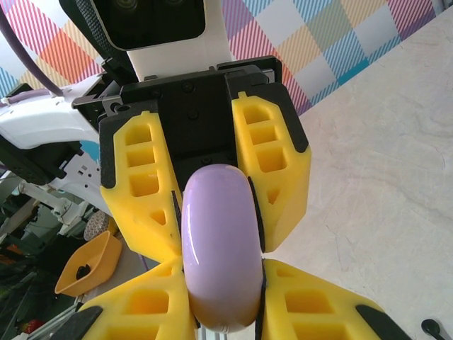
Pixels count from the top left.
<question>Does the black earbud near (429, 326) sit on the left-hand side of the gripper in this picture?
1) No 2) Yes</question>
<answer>1</answer>
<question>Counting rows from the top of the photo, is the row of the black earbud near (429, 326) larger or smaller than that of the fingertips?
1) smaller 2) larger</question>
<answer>2</answer>
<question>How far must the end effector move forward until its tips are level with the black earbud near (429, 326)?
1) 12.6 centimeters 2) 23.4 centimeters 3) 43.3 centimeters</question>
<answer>1</answer>
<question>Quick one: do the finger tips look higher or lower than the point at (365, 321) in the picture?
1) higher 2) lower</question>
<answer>1</answer>
